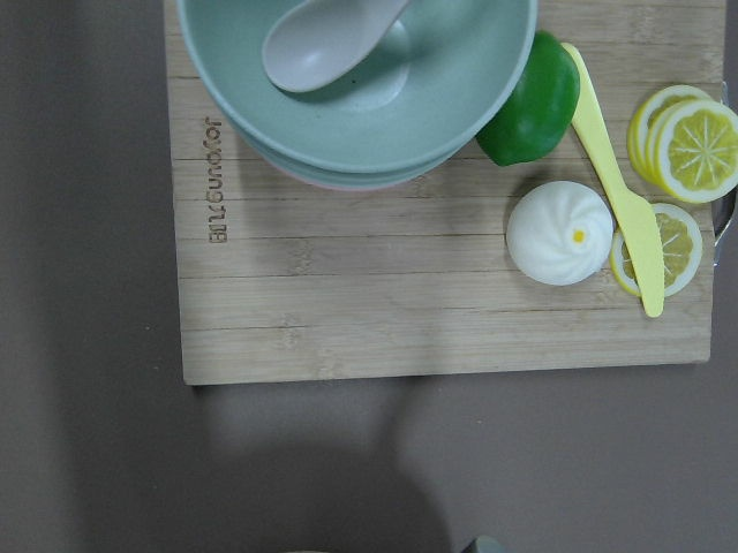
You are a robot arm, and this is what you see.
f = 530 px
how much farther is pixel [610, 39] compared to the green bowl at [358, 69]
A) 67 mm B) 36 mm
A

What distance is pixel [412, 437] from the camera at?
A) 348 mm B) 234 mm C) 157 mm D) 105 mm
A

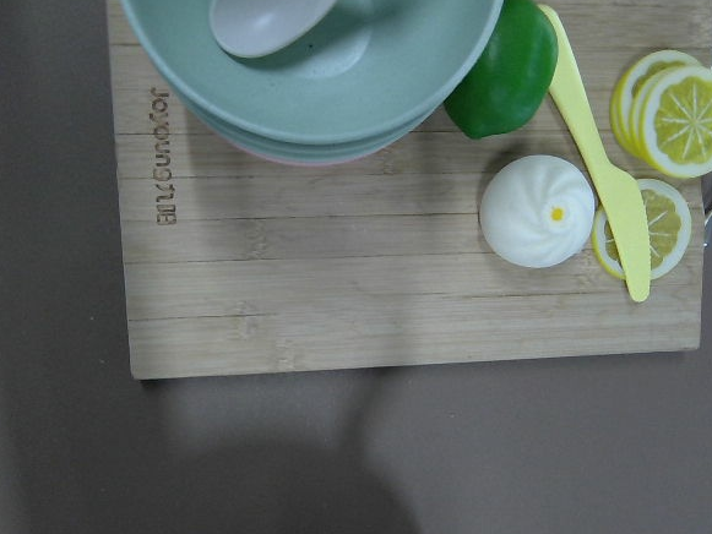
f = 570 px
What distance is the wooden cutting board at [407, 282] from the camera at?
A) 200 mm B) 319 mm C) 78 mm D) 125 mm
B

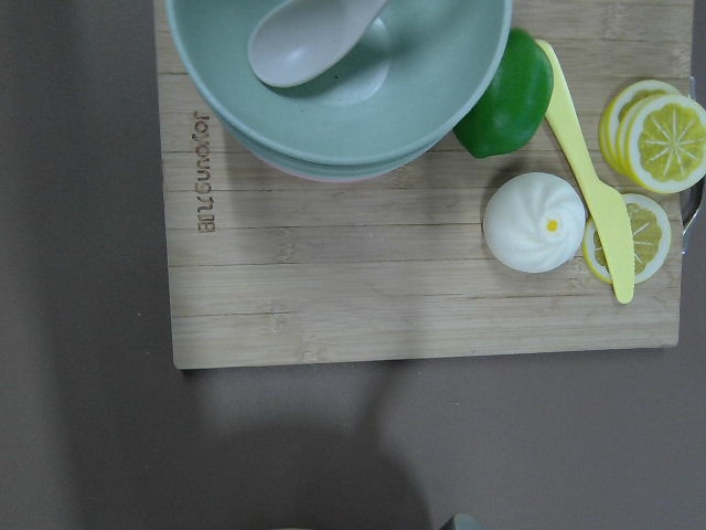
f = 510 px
What distance is pixel [394, 378] from the camera at?
A) 912 mm B) 344 mm C) 212 mm D) 560 mm
B

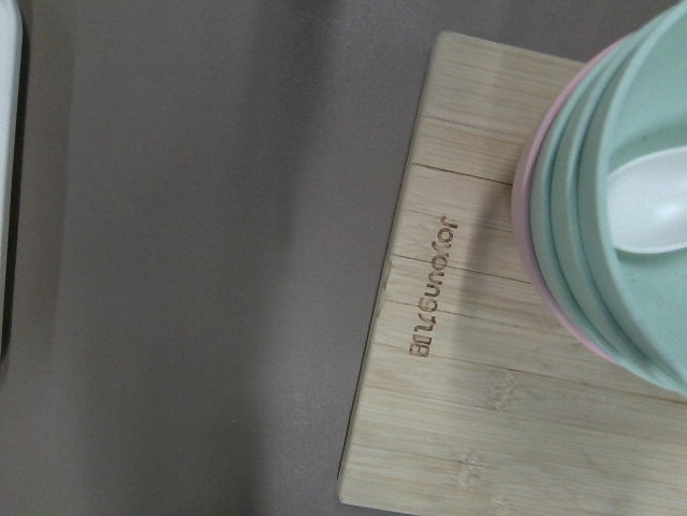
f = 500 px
What distance is pixel [608, 466] from the camera at?
A) 185 mm B) 367 mm C) 516 mm D) 261 mm
D

